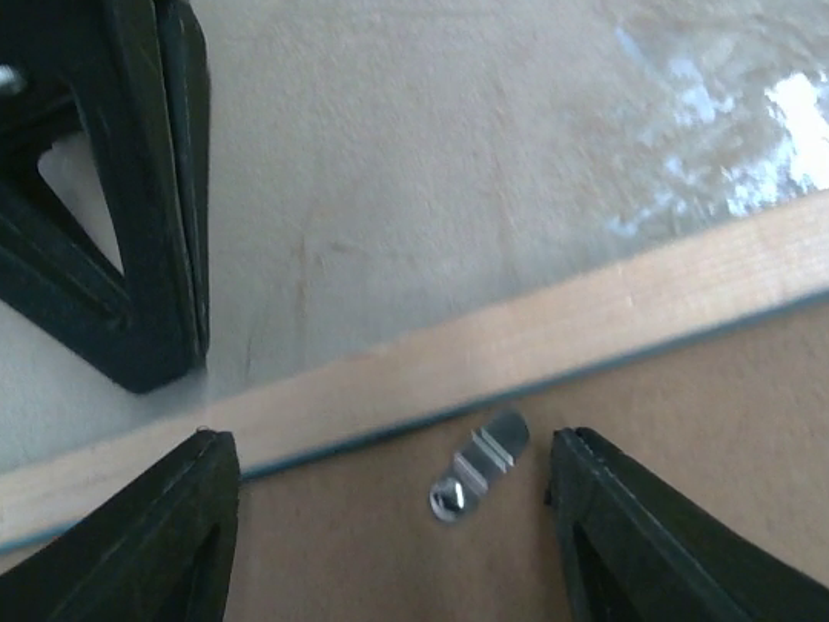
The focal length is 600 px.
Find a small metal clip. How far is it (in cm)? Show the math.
Location: (478, 466)
Opposite edges: (433, 513), (521, 418)
Apparent span = √((521 - 433)² + (513 - 418)²) = 129 px
Physical span ≈ 2.3 cm
Depth = focal length · physical span / apparent span = 600 · 2.3 / 129 = 10.7 cm
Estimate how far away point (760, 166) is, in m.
0.11
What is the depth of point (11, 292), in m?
0.11
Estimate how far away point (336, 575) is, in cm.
10.9
